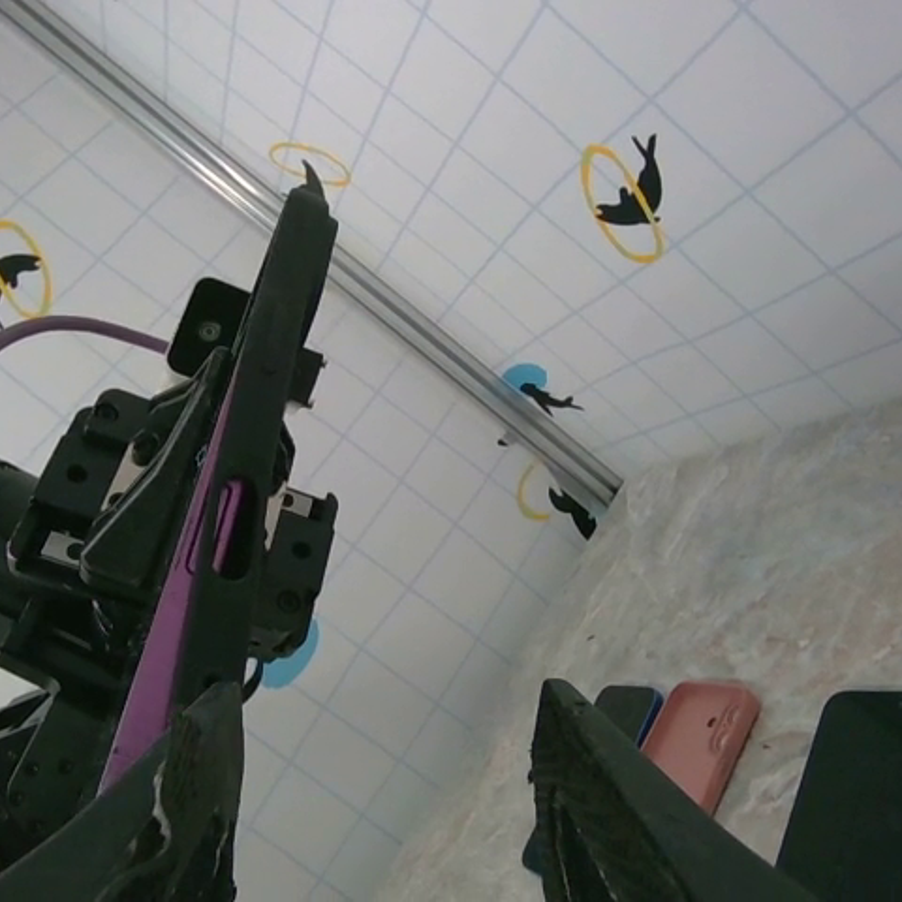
| the phone at (880, 799) gripper-relative location | 0.224 m to the right / 0.212 m down / 0.159 m forward |
